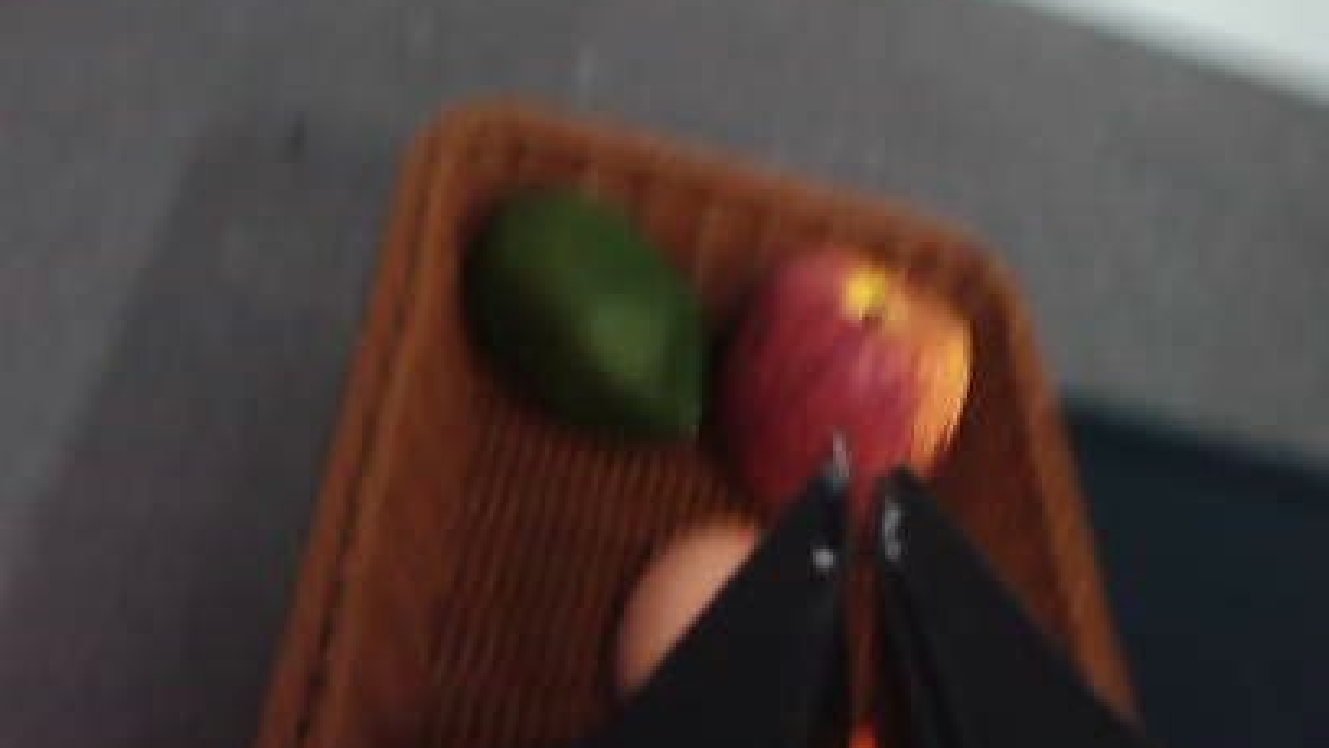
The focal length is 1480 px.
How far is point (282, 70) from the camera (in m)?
0.51
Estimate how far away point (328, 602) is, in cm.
30.5
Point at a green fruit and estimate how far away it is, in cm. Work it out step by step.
Position in the image: (576, 302)
Edges: (486, 227), (701, 408)
Size in pixels = √((701 − 486)² + (408 − 227)²) = 281 px
Physical size ≈ 7.8 cm
Distance from the camera = focal length × physical size ÷ size in pixels = 1480 × 7.8 ÷ 281 = 41.1 cm
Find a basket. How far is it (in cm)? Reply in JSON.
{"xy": [481, 540], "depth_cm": 38.9}
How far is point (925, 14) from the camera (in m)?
0.74
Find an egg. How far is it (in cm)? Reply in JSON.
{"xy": [697, 563], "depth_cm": 36.9}
